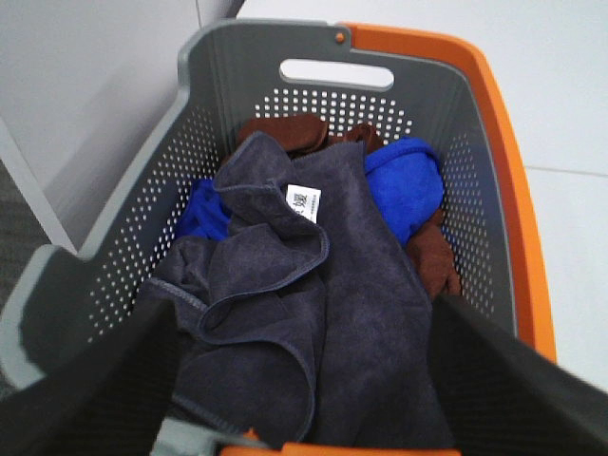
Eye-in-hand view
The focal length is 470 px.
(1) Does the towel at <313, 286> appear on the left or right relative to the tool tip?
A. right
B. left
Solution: A
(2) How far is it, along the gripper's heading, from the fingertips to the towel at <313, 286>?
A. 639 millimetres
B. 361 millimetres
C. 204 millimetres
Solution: C
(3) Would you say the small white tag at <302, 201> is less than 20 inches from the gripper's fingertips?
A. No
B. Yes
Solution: B
